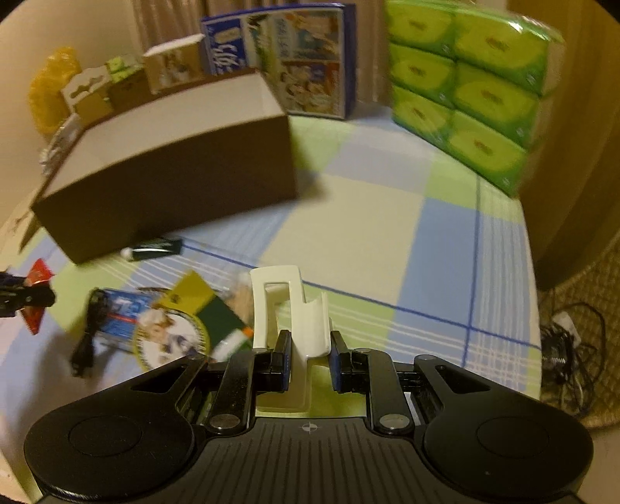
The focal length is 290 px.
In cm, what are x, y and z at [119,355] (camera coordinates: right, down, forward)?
(-19.3, 8.9, 23.9)

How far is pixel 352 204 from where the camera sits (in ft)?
1.133

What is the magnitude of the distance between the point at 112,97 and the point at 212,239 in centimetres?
109.4

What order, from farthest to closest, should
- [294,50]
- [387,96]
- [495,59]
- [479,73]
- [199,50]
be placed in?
[387,96]
[199,50]
[294,50]
[479,73]
[495,59]

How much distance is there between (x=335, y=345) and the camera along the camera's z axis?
115 millimetres

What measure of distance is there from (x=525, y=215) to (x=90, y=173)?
0.848m

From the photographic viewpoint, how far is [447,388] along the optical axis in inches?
2.63

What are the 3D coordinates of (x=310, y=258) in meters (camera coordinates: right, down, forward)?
(0.002, -0.010, 0.301)

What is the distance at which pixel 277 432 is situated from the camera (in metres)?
0.055

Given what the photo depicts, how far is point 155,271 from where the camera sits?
1.008 ft

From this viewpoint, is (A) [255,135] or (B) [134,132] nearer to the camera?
(A) [255,135]

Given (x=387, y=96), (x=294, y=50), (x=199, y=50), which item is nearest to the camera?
(x=294, y=50)

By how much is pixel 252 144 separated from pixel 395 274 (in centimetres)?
19.8

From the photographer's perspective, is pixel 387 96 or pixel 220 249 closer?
pixel 220 249

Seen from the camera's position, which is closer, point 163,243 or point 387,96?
point 163,243

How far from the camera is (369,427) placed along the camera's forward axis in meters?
0.056

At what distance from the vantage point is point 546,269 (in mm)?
609

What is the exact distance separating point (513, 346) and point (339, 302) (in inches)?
7.10

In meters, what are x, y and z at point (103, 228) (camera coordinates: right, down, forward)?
(-0.257, -0.050, 0.295)

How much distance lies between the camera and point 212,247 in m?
0.320

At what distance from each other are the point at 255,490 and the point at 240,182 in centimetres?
31.3

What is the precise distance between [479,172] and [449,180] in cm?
6.1

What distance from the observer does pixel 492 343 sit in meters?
0.227
